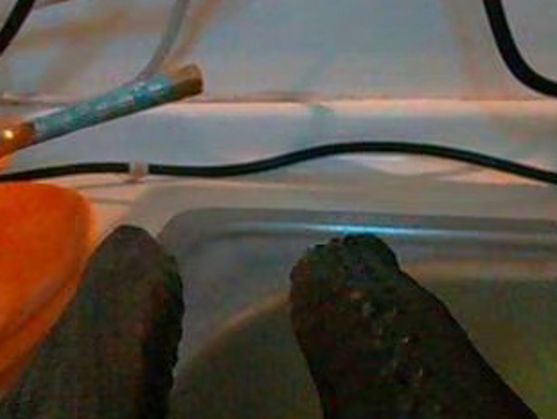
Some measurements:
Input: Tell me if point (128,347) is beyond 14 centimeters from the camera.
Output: No
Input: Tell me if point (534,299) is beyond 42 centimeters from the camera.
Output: No
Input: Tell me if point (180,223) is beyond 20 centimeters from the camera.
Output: Yes
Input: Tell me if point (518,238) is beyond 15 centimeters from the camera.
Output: Yes
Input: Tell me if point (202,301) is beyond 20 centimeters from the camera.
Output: Yes
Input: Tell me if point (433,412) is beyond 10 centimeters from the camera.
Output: No
